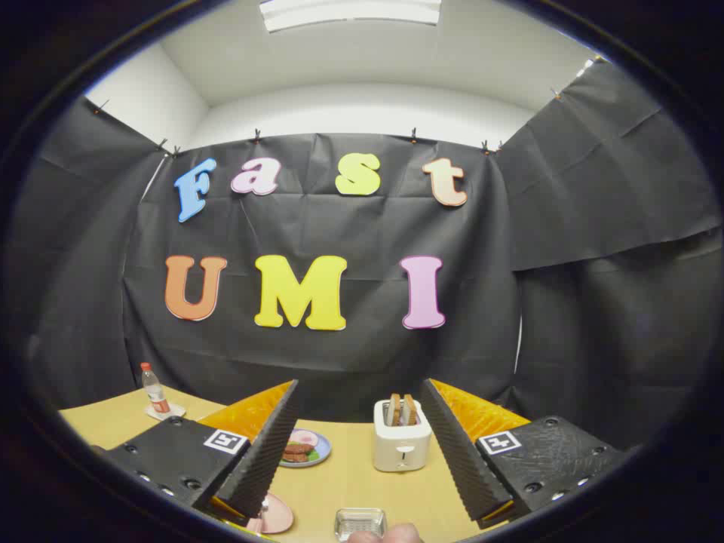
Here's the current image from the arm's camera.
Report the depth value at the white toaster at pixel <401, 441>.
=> 36.1 cm.
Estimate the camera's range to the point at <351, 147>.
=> 104.4 cm.
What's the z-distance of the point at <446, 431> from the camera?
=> 8.8 cm.
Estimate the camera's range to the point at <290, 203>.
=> 96.0 cm.
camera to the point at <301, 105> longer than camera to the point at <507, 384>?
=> Yep.
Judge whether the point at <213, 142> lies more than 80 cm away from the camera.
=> Yep.
